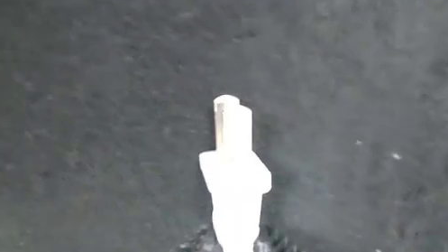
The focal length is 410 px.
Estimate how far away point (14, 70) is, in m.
0.10
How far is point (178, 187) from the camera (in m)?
0.12
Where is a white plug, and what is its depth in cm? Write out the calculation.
Position in the image: (237, 179)
Edges: (213, 200), (270, 188)
Size in pixels = √((270 - 213)² + (200 - 188)²) = 58 px
Actual size ≈ 1.6 cm
Depth = focal length · actual size / size in pixels = 410 · 1.6 / 58 = 11.3 cm
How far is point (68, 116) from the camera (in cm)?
10.7
